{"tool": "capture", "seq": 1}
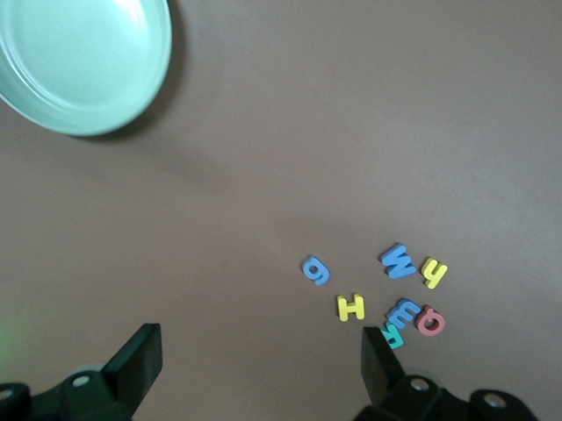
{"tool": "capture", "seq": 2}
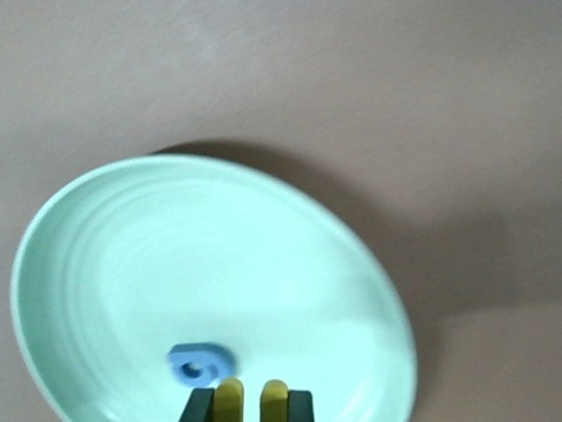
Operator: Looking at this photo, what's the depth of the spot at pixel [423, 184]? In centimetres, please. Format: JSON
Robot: {"value_cm": 20.7}
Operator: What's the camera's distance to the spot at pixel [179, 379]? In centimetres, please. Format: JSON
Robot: {"value_cm": 26.1}
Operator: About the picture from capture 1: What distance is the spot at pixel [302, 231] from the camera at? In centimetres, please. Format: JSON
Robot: {"value_cm": 39.5}
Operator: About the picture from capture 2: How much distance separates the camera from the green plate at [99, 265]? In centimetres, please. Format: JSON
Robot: {"value_cm": 25.2}
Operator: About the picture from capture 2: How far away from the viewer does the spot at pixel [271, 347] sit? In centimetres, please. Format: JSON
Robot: {"value_cm": 24.5}
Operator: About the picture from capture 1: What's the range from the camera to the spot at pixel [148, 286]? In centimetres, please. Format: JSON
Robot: {"value_cm": 41.6}
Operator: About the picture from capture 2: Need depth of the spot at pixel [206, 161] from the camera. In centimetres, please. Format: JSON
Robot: {"value_cm": 19.6}
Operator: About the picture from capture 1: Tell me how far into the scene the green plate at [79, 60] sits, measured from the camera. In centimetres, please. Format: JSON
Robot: {"value_cm": 34.2}
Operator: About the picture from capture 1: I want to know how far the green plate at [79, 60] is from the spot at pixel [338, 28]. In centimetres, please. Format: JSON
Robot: {"value_cm": 26.3}
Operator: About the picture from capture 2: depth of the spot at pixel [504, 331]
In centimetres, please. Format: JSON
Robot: {"value_cm": 22.2}
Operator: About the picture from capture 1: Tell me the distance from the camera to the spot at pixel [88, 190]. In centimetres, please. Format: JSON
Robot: {"value_cm": 38.4}
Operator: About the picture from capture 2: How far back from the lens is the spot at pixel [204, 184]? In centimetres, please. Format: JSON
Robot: {"value_cm": 21.6}
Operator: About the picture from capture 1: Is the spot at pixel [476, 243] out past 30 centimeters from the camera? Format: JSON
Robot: {"value": true}
